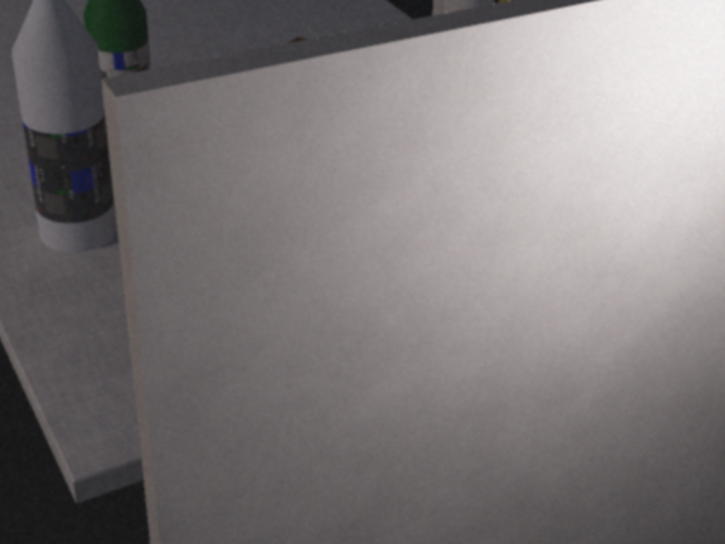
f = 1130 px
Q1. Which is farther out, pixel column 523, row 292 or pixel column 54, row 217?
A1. Given pixel column 523, row 292 and pixel column 54, row 217, the farther one from the lens is pixel column 54, row 217.

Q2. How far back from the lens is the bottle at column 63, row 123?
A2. Seen from the camera, the bottle at column 63, row 123 lies at a depth of 4.0 ft.

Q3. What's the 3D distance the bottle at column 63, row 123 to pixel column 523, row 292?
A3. The Euclidean distance from the bottle at column 63, row 123 to pixel column 523, row 292 measures 2.1 ft.

